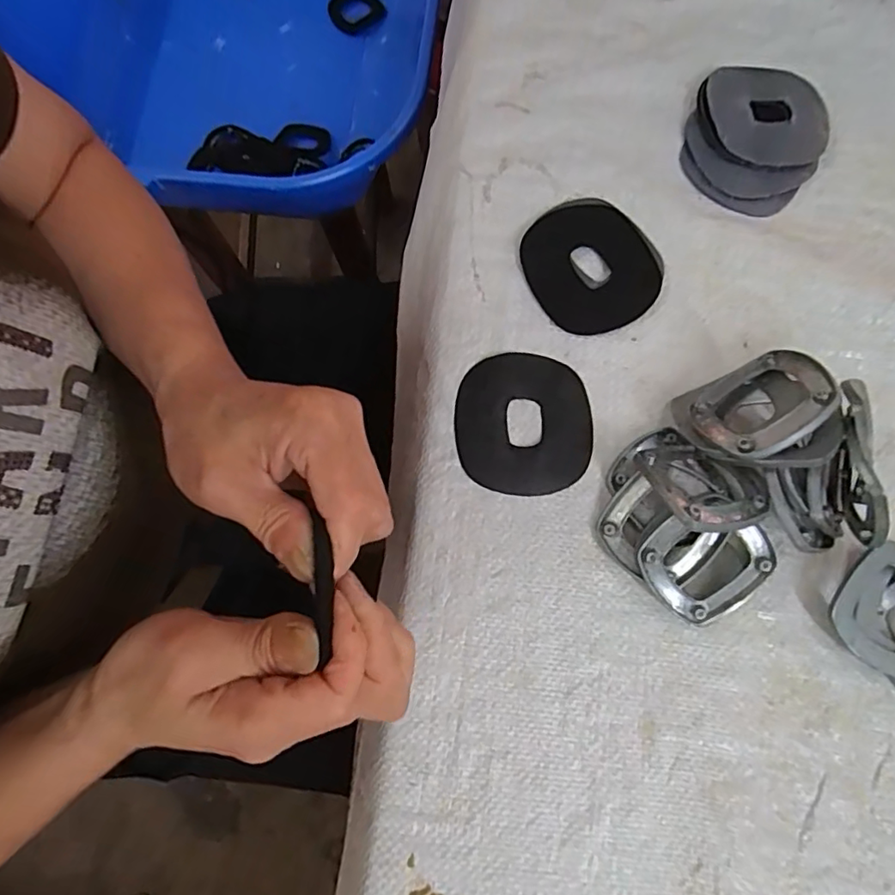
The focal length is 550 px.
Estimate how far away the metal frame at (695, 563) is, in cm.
28.4
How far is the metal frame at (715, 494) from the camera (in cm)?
28.1
